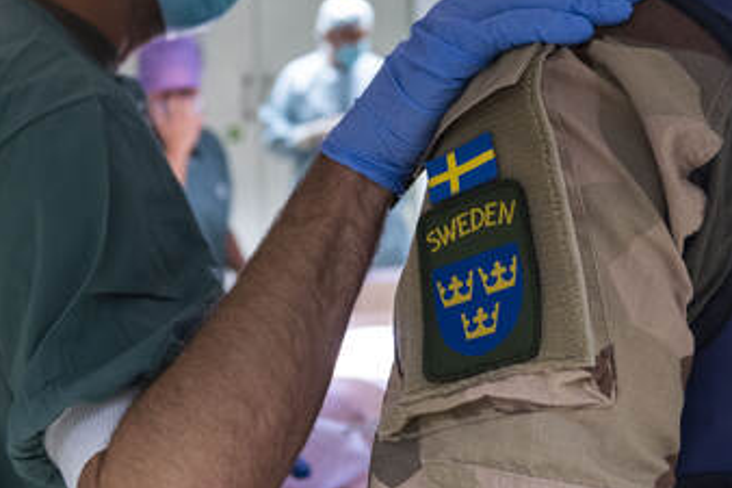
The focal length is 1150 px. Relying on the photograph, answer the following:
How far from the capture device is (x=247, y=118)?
6.40 meters

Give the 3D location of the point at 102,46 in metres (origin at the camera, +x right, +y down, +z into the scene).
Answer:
(-0.31, -0.23, 1.31)

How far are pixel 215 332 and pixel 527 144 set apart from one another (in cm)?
27

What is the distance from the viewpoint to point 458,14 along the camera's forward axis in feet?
2.90

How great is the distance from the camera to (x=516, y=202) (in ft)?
2.49

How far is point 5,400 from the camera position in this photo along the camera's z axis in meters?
1.04

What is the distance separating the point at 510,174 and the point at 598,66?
0.11 metres

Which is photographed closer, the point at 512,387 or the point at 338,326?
the point at 512,387

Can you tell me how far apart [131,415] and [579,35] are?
1.41ft

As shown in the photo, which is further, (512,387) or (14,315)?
(14,315)

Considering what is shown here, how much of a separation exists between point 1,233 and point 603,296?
51 centimetres

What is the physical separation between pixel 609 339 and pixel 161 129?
3.07 m

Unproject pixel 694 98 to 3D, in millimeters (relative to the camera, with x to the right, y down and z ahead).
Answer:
(217, -97, 782)

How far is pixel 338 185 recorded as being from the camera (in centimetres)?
92

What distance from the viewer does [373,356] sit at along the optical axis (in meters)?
2.60

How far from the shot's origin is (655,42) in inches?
31.9

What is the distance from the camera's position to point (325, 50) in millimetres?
4822

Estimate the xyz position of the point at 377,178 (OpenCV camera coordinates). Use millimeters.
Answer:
(9, -52, 920)

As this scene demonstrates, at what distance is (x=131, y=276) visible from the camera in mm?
952

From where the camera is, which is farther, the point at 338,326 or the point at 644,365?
the point at 338,326

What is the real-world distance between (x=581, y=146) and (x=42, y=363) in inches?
17.3
